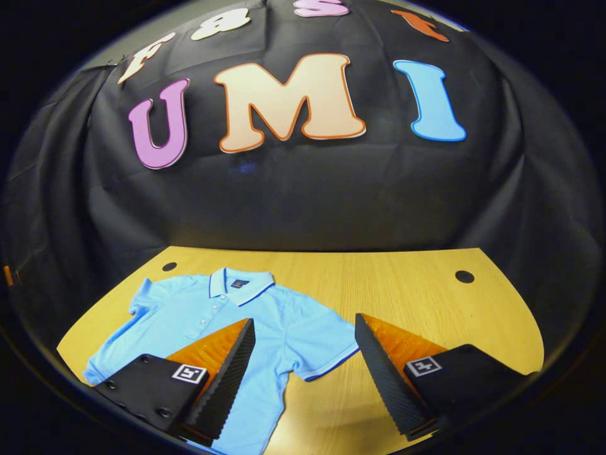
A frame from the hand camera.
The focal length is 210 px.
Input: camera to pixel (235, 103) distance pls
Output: about 412 millimetres
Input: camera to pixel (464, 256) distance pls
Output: about 437 millimetres
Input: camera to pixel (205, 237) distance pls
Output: about 611 millimetres
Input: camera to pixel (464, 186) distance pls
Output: about 440 millimetres
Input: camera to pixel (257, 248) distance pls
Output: about 603 millimetres
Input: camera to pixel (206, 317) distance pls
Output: about 354 millimetres
